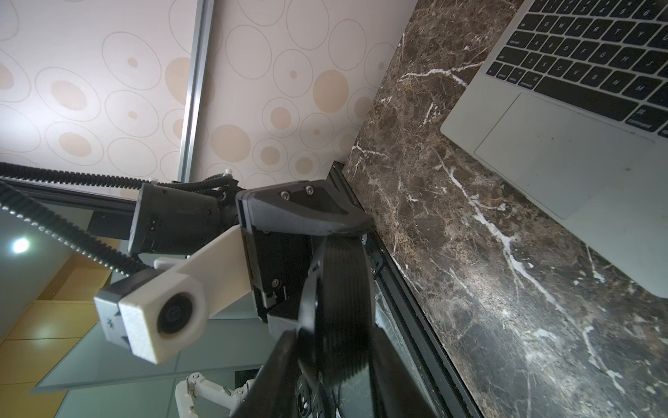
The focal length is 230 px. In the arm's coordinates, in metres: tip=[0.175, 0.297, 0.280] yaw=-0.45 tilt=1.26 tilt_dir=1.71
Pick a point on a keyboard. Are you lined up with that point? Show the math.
Keyboard: pixel (585, 51)
Where the gripper would land, going straight down: (347, 341)
Offset right in the picture ≈ 0.091 m
Offset up in the picture ≈ 0.251 m
Picture right, in the arm's axes = (cos(yaw), sin(yaw)) = (cos(-0.45), sin(-0.45)) = (0.900, -0.435)
Picture up, in the arm's axes = (-sin(yaw), cos(yaw)) = (0.435, 0.900)
Move = offset right × picture right + offset up × picture up = 0.091 × (0.900, -0.435) + 0.251 × (0.435, 0.900) = (0.191, 0.186) m
Goal = tip + move = (0.175, 0.297) + (0.191, 0.186) = (0.366, 0.483) m
Distance to move = √(0.191² + 0.186²) = 0.267 m
Lined up (within 0.02 m)? 0.267 ≥ 0.02, so no
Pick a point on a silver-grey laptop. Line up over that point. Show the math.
Silver-grey laptop: pixel (557, 115)
Where the gripper would land, going straight down: (347, 341)
Offset right in the picture ≈ 0.051 m
Offset up in the picture ≈ 0.203 m
Picture right, in the arm's axes = (cos(yaw), sin(yaw)) = (cos(-0.45), sin(-0.45)) = (0.900, -0.435)
Picture up, in the arm's axes = (-sin(yaw), cos(yaw)) = (0.435, 0.900)
Move = offset right × picture right + offset up × picture up = 0.051 × (0.900, -0.435) + 0.203 × (0.435, 0.900) = (0.134, 0.161) m
Goal = tip + move = (0.175, 0.297) + (0.134, 0.161) = (0.309, 0.458) m
Distance to move = √(0.134² + 0.161²) = 0.209 m
Lined up before moving (within 0.02 m)? 0.209 ≥ 0.02, so no
